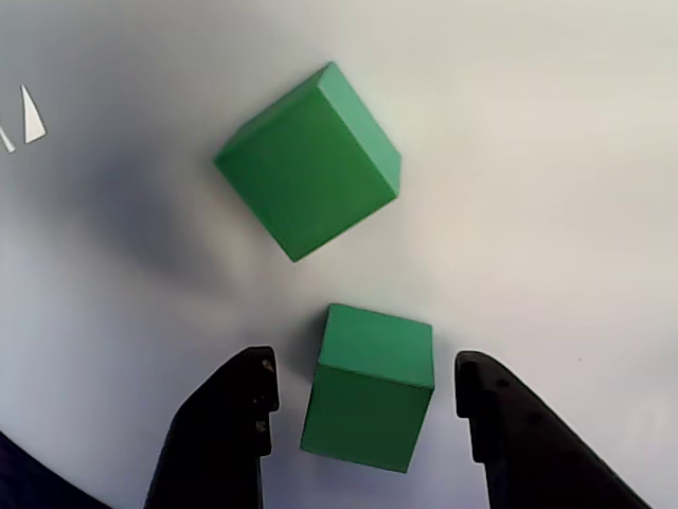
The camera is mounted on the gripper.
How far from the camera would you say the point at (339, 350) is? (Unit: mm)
about 107 millimetres
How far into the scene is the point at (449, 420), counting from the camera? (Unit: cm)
about 13.3 centimetres
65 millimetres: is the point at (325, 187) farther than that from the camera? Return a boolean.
true
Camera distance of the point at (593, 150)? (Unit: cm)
about 10.3 centimetres
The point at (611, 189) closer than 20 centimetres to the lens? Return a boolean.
true
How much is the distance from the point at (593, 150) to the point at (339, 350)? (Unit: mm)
about 61 millimetres
